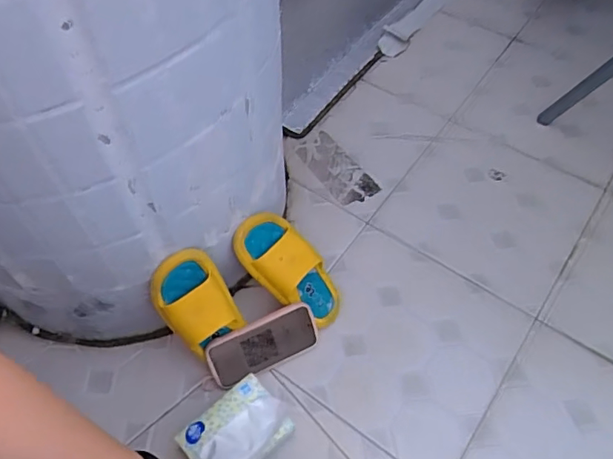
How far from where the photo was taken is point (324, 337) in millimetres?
796

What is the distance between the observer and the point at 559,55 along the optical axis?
1243 millimetres

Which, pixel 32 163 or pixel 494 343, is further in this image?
pixel 494 343

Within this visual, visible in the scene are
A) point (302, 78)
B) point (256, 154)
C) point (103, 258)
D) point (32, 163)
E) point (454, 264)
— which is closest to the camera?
point (32, 163)

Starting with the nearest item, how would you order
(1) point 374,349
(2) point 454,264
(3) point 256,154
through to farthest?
(3) point 256,154, (1) point 374,349, (2) point 454,264

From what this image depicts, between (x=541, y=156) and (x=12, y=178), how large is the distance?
3.032 ft

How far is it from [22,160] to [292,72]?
2.366 feet

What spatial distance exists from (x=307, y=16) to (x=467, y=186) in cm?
46.0

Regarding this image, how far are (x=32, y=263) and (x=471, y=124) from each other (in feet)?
2.82

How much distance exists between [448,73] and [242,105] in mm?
720

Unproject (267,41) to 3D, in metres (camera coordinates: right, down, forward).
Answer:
(-0.046, -0.218, 0.605)

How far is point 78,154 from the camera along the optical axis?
45.7cm

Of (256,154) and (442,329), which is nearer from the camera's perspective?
(256,154)

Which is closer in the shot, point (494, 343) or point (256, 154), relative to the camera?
point (256, 154)

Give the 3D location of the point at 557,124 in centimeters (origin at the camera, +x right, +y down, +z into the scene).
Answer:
(49.6, -20.8, 106.4)

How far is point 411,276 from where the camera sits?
0.86 meters

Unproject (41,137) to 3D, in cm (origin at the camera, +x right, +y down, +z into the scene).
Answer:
(-22.1, -7.7, 42.4)

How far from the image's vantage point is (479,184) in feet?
3.24

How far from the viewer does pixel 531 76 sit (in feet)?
3.85

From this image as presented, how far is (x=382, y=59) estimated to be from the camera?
117.6 centimetres

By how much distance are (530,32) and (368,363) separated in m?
0.94

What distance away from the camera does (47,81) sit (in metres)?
0.40

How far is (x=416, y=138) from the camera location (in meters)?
1.05
